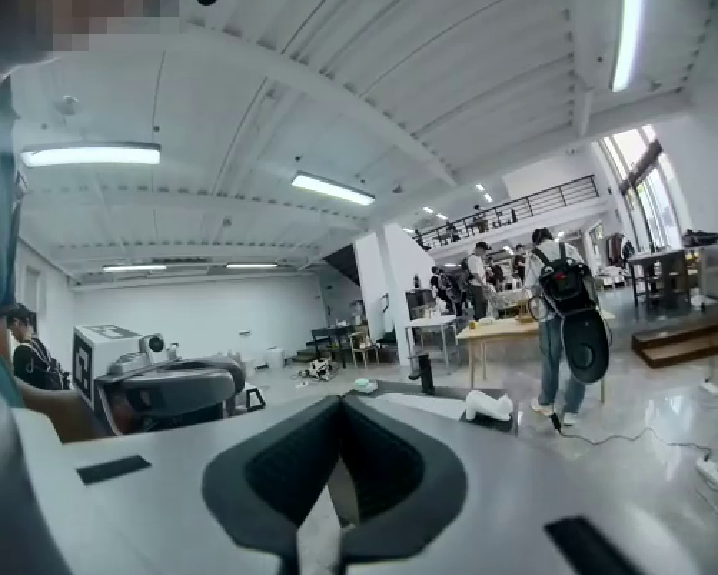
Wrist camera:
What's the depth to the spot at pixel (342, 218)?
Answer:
Looks like 12.5 feet.
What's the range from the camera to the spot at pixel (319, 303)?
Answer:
Close to 18.4 feet.
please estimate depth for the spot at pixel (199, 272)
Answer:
The spot at pixel (199, 272) sits about 13.4 feet away.
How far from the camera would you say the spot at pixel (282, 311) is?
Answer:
It's 16.8 feet away.
